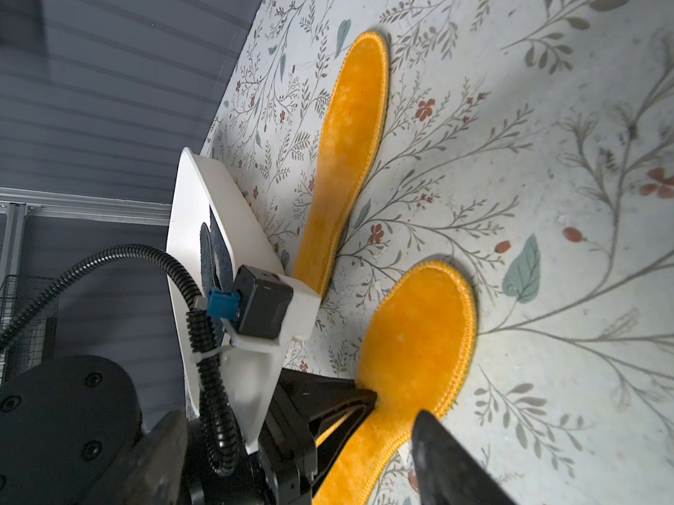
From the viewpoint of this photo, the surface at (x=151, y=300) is 81.5 centimeters away.
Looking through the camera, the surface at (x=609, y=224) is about 15.1 centimeters away.
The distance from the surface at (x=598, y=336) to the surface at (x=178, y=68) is 64.7 centimeters.
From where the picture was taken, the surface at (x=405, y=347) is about 22.5 centimeters away.
